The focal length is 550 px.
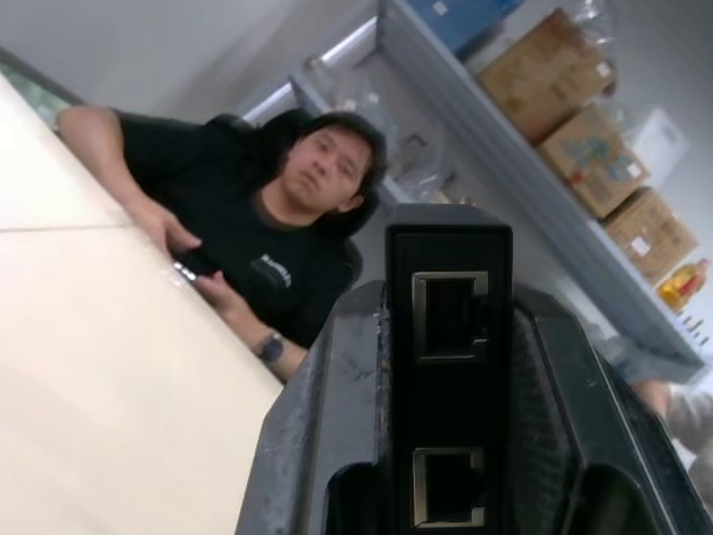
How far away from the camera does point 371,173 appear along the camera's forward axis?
1.046 metres

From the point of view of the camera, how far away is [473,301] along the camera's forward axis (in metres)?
0.083

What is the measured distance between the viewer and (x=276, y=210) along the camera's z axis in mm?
1012

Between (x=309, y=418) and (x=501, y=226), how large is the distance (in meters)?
0.042

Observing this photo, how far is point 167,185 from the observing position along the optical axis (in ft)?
3.149

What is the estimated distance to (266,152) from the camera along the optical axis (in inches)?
41.22

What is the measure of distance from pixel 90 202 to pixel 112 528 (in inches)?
15.46

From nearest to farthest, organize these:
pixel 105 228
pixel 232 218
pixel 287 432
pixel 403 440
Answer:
pixel 287 432 → pixel 403 440 → pixel 105 228 → pixel 232 218

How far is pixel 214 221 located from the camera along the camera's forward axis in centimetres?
97.2

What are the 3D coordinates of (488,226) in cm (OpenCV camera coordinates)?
(2.1, -0.6, 8.4)

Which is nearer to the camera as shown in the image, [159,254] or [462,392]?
[462,392]

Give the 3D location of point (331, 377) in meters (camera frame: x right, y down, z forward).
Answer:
(-0.003, 0.014, 0.068)

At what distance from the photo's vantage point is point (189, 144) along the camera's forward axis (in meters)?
0.968

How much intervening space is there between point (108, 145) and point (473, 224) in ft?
2.734

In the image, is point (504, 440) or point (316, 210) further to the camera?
point (316, 210)

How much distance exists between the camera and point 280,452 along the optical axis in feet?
0.205

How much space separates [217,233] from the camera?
38.20 inches

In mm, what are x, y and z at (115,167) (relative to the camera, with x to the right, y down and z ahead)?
(-344, -143, 789)

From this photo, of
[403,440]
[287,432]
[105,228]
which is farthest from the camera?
[105,228]

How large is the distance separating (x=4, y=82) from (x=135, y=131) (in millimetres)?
311

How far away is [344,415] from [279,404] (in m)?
0.011
